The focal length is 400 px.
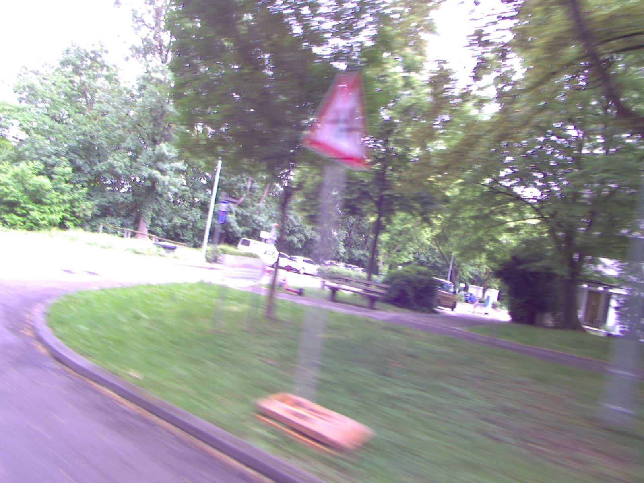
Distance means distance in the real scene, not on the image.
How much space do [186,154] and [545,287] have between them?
21.0 m

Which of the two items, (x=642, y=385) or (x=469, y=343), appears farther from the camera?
(x=469, y=343)

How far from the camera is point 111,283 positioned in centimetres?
1019

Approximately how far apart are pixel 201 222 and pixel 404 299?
2360 centimetres

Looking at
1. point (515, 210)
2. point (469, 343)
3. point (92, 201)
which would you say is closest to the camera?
point (469, 343)

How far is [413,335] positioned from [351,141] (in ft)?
20.1

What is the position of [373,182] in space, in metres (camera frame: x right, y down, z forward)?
(1.97, -2.14, 15.17)

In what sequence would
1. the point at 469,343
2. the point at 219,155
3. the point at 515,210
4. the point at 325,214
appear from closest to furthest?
the point at 469,343 < the point at 219,155 < the point at 325,214 < the point at 515,210

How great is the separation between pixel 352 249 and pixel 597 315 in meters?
41.0

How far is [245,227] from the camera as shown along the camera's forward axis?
126ft

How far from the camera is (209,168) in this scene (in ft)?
29.8

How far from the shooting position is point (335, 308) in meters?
11.7

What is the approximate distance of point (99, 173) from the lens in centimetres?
3045

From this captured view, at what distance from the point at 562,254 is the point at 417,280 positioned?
231 inches

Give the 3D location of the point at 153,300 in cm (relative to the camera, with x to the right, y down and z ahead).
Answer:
(-325, 110, 765)

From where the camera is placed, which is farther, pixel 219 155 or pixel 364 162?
pixel 219 155

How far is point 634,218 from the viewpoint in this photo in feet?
45.4

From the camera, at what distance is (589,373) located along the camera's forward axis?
7154 millimetres

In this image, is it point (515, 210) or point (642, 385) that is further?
point (515, 210)

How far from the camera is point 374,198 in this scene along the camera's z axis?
18512mm

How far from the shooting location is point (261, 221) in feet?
125

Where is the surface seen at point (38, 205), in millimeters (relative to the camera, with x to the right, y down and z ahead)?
(-17222, -2085, 24477)

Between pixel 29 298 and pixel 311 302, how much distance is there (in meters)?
7.14
